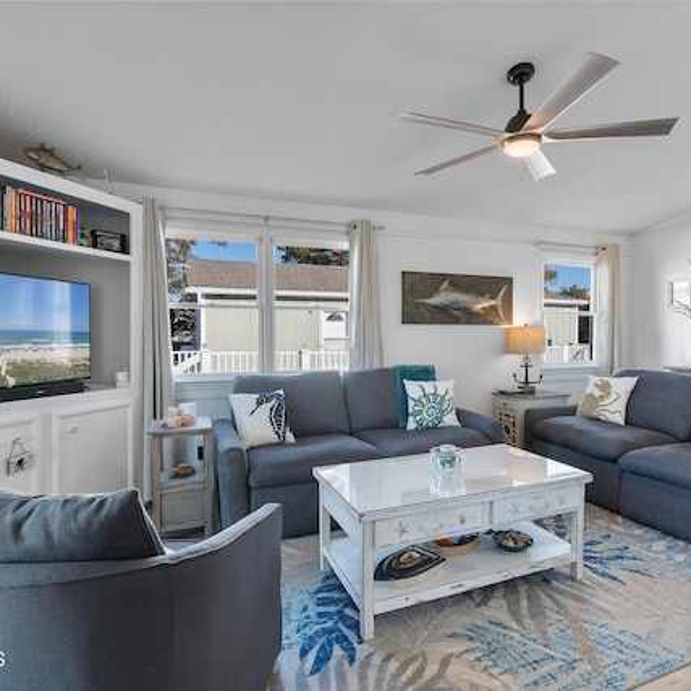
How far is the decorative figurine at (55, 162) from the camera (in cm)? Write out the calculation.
Edges: (22, 149), (80, 172)
Real size ≈ 37.6 cm
Size in the image = √((80 - 22)² + (172 - 149)²) = 62 px
Focal length ≈ 450 px
Distance from the camera = focal length × real size / size in the image = 450 × 37.6 / 62 = 272.9 cm
